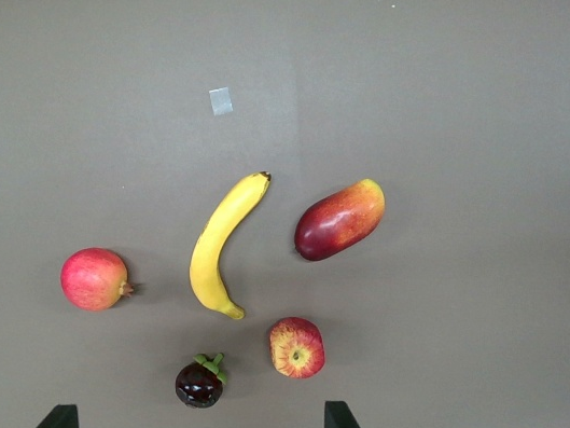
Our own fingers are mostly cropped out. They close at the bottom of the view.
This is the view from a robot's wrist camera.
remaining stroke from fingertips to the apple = 32.5 centimeters
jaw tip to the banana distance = 35.3 centimeters
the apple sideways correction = right 8.9 centimeters
